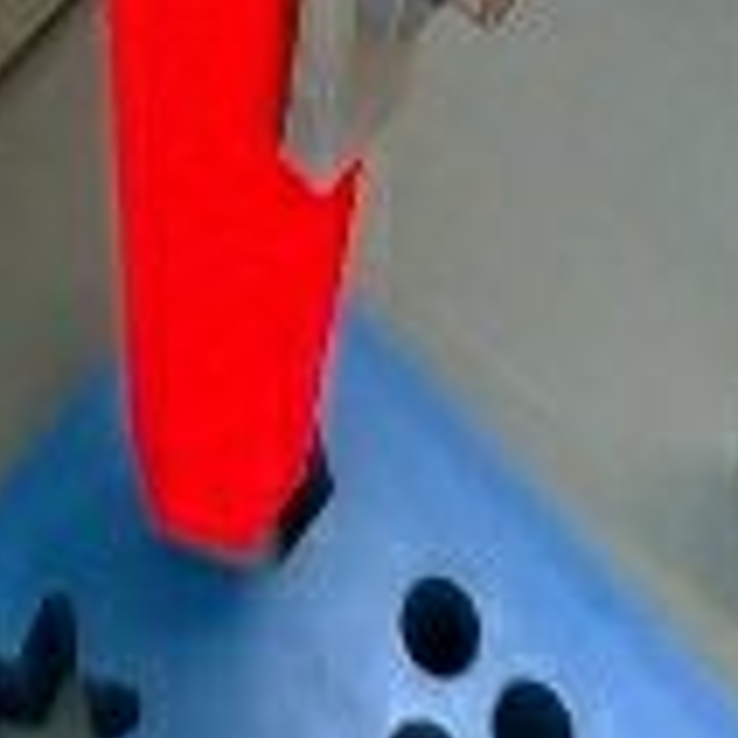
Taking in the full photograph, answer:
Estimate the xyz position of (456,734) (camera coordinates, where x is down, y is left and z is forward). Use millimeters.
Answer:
(62, -18, 265)

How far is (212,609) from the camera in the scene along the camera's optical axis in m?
0.267

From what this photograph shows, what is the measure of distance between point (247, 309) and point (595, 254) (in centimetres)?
23.2

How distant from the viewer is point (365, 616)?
27.2 centimetres

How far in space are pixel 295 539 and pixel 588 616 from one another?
0.070 meters

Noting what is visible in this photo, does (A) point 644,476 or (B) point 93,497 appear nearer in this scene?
(B) point 93,497

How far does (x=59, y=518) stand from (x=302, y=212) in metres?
0.140

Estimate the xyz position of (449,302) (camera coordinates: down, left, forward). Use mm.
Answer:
(-17, -25, 366)

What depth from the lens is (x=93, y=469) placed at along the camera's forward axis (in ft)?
0.904

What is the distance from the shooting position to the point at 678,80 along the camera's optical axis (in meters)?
0.413

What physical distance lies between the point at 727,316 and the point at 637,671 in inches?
5.16

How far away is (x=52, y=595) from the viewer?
0.263 metres

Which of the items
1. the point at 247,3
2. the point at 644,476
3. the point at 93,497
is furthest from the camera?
the point at 644,476

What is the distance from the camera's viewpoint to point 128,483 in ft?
0.903

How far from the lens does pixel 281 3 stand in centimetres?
12.5

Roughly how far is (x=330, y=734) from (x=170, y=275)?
12.3cm

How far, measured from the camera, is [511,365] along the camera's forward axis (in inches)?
14.19

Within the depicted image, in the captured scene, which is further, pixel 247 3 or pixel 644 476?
pixel 644 476

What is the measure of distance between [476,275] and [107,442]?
0.143 m

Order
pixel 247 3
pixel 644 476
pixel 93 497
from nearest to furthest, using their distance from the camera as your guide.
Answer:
pixel 247 3, pixel 93 497, pixel 644 476

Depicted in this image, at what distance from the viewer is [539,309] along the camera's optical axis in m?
0.370

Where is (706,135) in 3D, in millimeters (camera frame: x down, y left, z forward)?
(-62, -115, 405)
